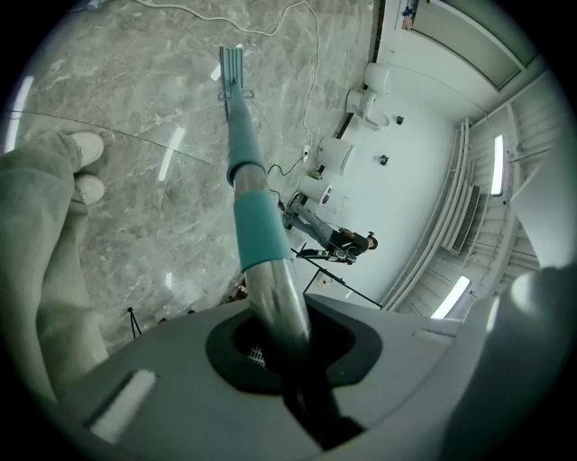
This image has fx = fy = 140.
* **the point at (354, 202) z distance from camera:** 244 centimetres.
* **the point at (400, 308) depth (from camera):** 196 centimetres.
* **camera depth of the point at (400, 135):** 196 centimetres.
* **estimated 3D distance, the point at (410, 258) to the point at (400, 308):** 100 centimetres.
